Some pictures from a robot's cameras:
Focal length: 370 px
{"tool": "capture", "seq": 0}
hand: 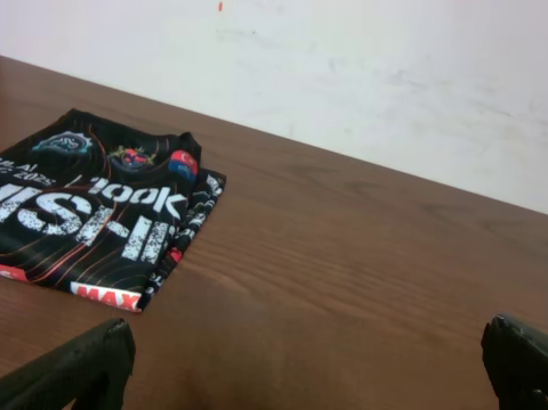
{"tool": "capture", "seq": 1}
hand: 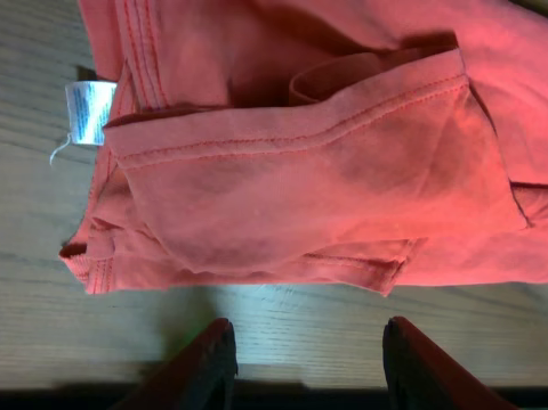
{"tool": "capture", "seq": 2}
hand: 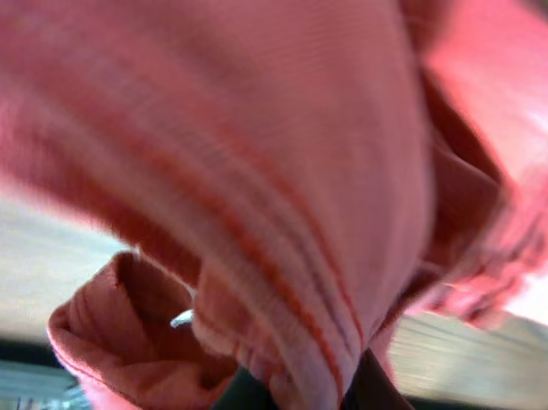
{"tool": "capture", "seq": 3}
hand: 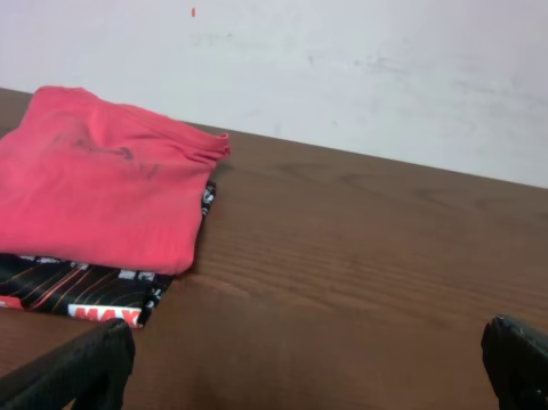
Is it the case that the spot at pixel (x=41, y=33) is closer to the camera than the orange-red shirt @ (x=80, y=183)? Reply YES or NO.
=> NO
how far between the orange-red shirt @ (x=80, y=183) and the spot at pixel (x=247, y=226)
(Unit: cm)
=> 16.2 cm
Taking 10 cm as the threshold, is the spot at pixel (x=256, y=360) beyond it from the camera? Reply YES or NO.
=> YES
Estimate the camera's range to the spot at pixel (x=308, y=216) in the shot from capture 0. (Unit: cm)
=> 44.3 cm
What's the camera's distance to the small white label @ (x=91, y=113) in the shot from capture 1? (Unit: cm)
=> 18.5 cm
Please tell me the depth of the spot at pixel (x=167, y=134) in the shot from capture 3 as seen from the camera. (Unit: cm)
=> 43.1 cm
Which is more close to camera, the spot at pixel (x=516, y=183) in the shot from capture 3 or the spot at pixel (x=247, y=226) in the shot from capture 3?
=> the spot at pixel (x=247, y=226) in the shot from capture 3
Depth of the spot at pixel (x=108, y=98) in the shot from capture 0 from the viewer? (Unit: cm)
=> 60.0 cm
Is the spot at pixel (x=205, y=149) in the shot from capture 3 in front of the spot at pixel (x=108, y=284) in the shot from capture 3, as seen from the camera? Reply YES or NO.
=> NO
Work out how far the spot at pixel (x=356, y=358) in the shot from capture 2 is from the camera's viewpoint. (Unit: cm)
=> 6.8 cm
